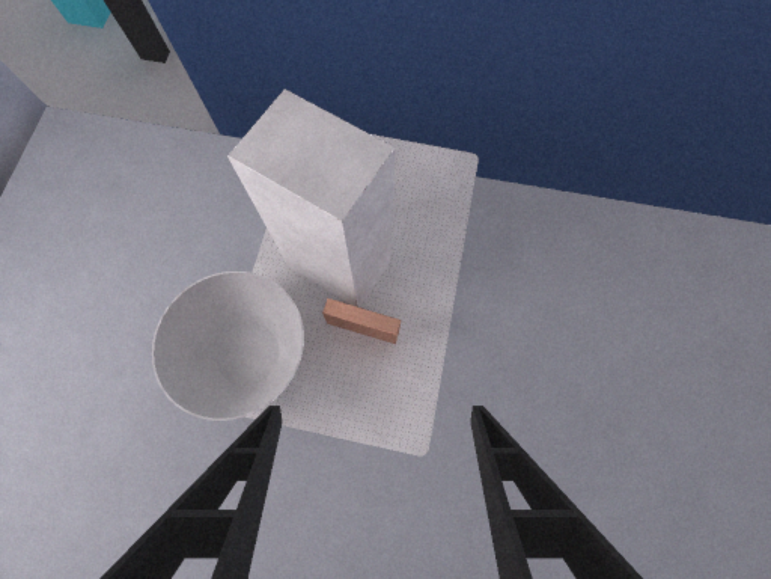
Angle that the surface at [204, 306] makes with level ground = 61°
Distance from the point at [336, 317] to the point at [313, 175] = 8.2 inches
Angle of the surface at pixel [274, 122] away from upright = 90°
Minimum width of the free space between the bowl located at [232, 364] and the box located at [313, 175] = 1.6 inches
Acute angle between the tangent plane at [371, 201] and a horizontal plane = 90°
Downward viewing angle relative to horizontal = 72°
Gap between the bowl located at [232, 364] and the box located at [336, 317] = 1.1 inches
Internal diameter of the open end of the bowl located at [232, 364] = 6.4 inches
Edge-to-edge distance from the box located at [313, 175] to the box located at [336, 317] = 0.4 inches
